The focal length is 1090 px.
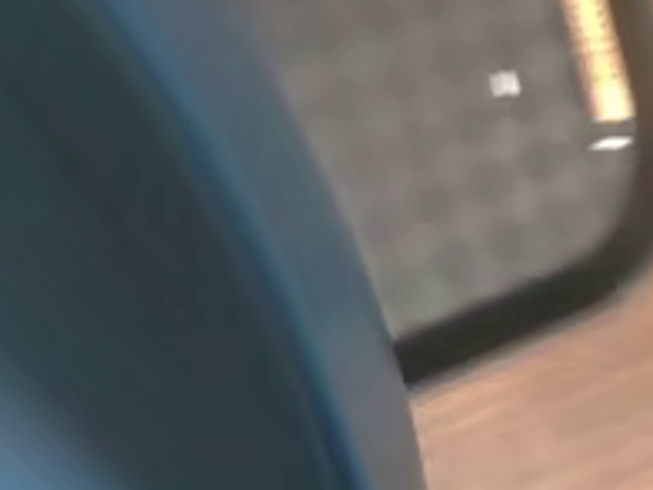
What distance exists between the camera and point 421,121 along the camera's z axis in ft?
0.983

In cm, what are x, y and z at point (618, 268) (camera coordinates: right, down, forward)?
(8.7, 0.7, 31.9)

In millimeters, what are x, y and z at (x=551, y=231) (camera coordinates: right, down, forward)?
(66, -4, 314)

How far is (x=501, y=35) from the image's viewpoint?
0.996 feet

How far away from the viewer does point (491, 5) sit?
0.990ft

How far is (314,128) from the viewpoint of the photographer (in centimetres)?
29.1

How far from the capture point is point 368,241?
0.978 feet

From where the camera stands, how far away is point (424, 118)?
30.0 centimetres

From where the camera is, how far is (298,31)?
11.32 inches

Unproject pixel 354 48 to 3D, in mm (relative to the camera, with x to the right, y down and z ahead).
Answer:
(8, -54, 292)

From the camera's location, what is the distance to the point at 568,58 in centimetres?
31.0

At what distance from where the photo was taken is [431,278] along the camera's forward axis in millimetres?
305
